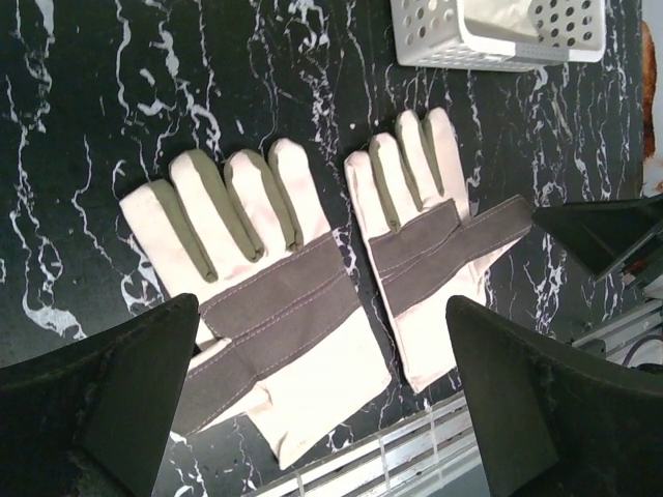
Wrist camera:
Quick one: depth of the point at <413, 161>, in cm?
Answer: 37.4 centimetres
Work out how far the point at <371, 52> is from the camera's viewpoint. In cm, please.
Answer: 36.0 centimetres
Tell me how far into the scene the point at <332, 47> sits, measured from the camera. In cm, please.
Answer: 34.0 centimetres
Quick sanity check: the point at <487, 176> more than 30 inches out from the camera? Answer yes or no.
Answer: No
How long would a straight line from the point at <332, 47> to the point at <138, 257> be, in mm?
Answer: 230 millimetres
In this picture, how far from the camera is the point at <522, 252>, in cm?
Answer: 48.7 centimetres
